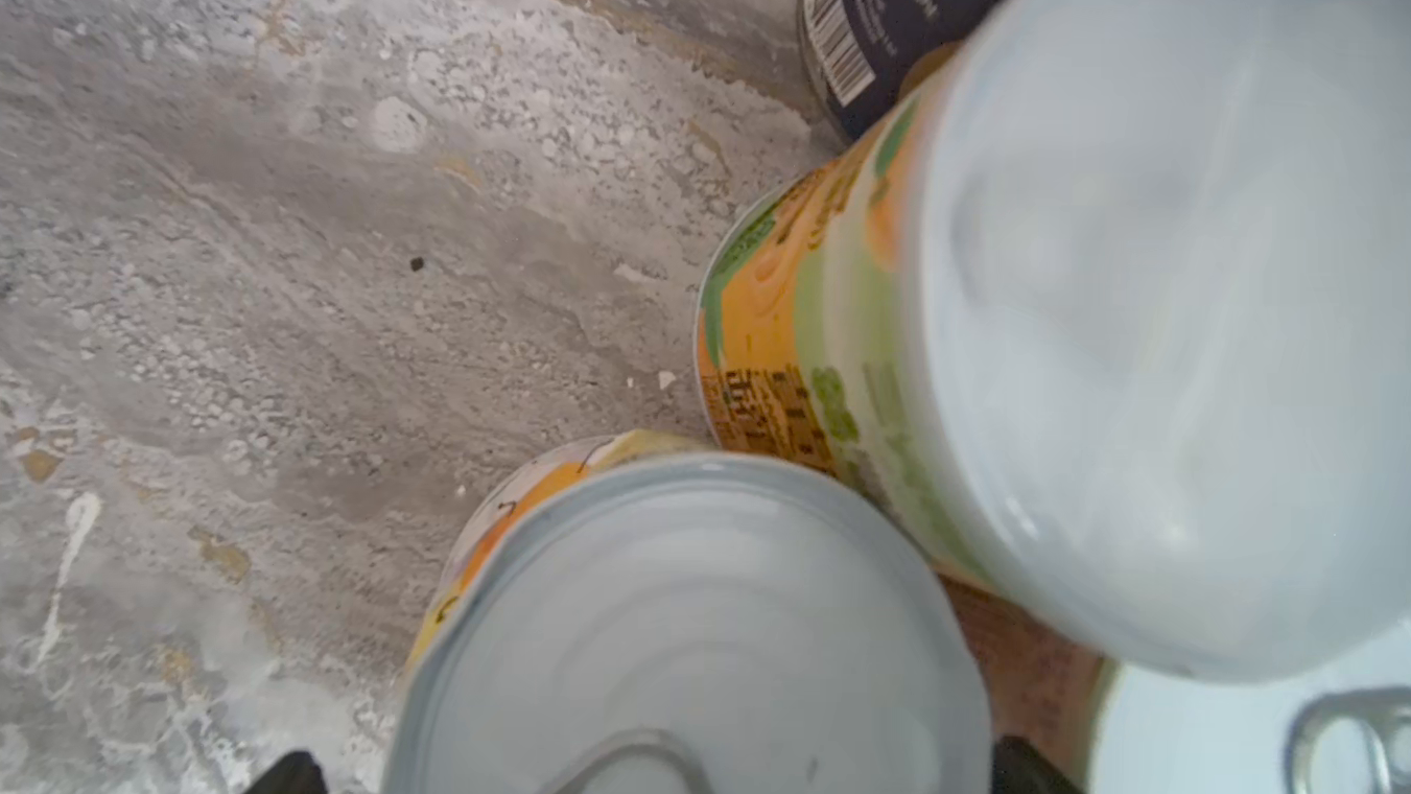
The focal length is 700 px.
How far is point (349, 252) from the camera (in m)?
0.135
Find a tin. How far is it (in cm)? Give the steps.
Pixel: (677, 596)
Opposite edges: (399, 718), (991, 718)
Apparent size = 991 - 399 = 592 px
Actual size ~ 7.4 cm
Depth = focal length * actual size / apparent size = 700 * 7.4 / 592 = 8.8 cm
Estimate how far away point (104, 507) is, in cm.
12.6
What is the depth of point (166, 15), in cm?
13.0
